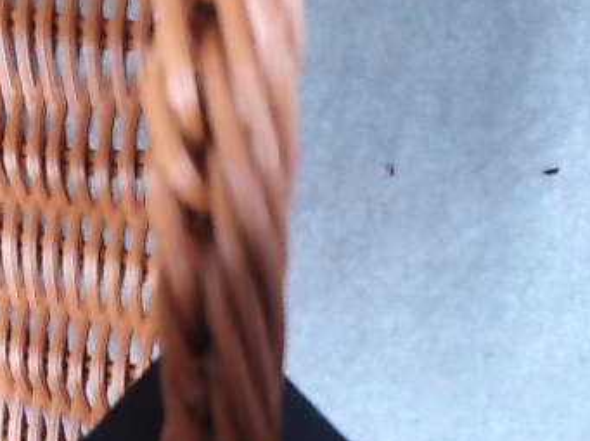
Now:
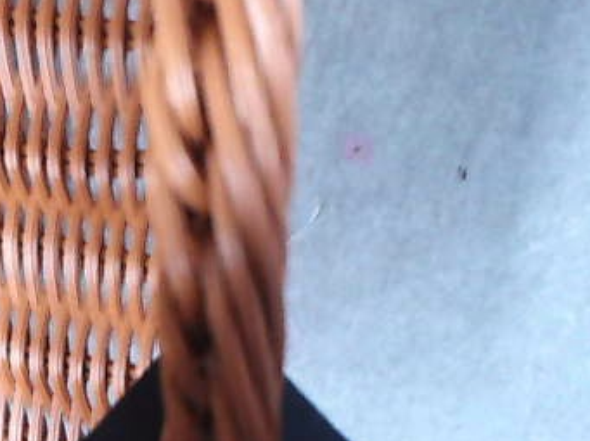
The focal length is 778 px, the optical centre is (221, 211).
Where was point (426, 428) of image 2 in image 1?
[386, 423]
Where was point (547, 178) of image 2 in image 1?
[473, 166]
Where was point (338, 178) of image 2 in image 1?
hidden
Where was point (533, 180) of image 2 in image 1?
[460, 169]
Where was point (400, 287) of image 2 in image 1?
[344, 287]
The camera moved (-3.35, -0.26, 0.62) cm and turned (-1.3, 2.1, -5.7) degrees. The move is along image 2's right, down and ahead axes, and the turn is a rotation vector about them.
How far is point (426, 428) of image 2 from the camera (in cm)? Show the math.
Same point in image 1: (386, 423)
Lens distortion: small
Without the rotation = (386, 423) rotated by (1.3, -2.1, 5.7) degrees = (335, 417)
Shift in x = 335 − 426 = -91 px
Pixels from centre = 335 − 221 = 114 px
Depth = (focal length × move right − pixels from centre × move ahead) ÷ shift = (778 × (-3.35) − 114 × 0.62) ÷ (-91) = (-2606.3 − 70.68) ÷ (-91) = -2676.98 ÷ (-91) = 29.4 cm
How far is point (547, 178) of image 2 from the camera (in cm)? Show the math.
Same point in image 1: (473, 166)
Lens distortion: small
Without the rotation = (473, 166) rotated by (1.3, -2.1, 5.7) degrees = (446, 173)
Shift in x = 446 − 547 = -101 px
Pixels from centre = 446 − 221 = 225 px
Depth = (focal length × move right − pixels from centre × move ahead) ÷ shift = (778 × (-3.35) − 225 × 0.62) ÷ (-101) = (-2606.3 − 139.5) ÷ (-101) = -2745.8 ÷ (-101) = 27.2 cm
